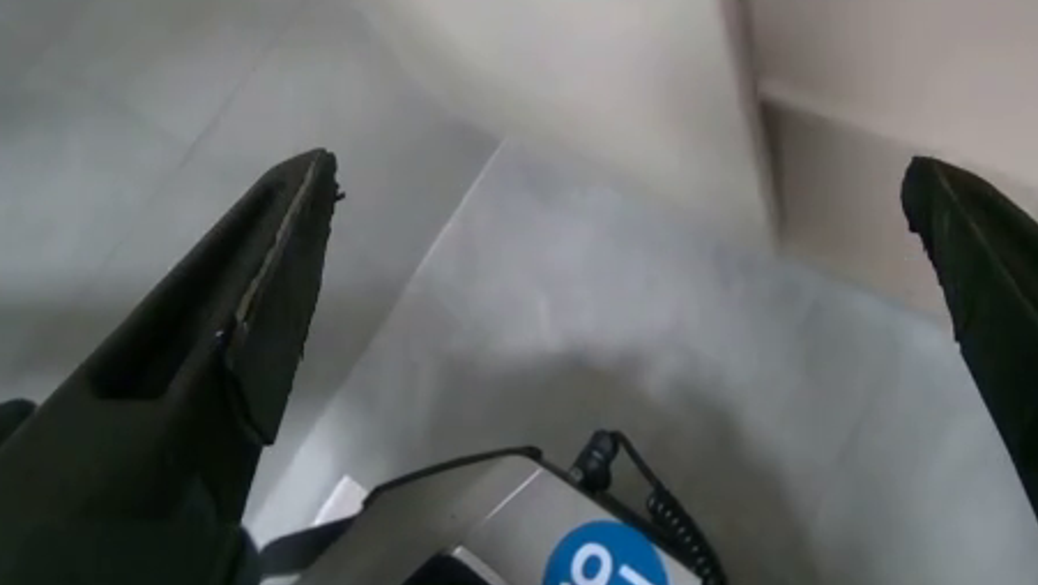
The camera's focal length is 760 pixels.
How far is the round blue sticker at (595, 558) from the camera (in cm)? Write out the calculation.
Actual size ≈ 8.4 cm
Edges: (548, 558), (659, 558)
Apparent size = 659 - 548 = 111 px
Distance = focal length × actual size / apparent size = 760 × 8.4 / 111 = 57.5 cm
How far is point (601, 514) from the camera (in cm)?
57.4
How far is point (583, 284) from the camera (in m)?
0.888
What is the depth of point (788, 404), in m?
0.771
